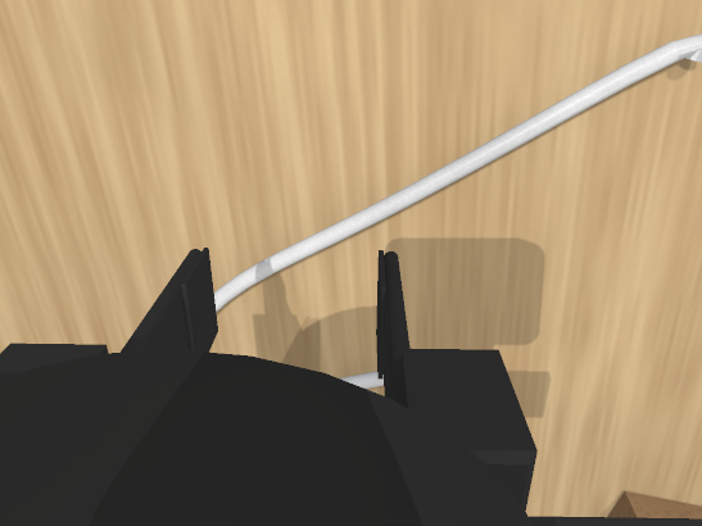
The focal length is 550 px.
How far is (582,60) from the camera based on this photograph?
13.3cm

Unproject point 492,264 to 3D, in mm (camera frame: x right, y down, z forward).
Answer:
(42, 0, 160)

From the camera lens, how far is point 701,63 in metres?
0.132

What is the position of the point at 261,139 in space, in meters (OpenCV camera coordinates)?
(-0.024, -0.033, 0.146)

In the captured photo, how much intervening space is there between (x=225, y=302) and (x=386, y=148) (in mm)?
67

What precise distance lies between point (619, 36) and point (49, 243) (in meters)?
0.166

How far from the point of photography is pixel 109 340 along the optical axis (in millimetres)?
180

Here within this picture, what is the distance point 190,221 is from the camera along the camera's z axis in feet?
0.519

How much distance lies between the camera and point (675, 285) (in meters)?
0.160

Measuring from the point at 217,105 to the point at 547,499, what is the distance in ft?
0.592

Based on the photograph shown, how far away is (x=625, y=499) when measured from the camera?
0.651ft

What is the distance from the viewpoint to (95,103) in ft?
0.471

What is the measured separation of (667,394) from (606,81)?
10.9 cm

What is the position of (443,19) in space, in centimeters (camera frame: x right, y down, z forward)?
(2.2, -5.9, 13.0)

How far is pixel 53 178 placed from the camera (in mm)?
154

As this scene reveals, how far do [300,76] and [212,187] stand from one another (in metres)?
0.040

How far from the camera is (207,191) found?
0.504 feet
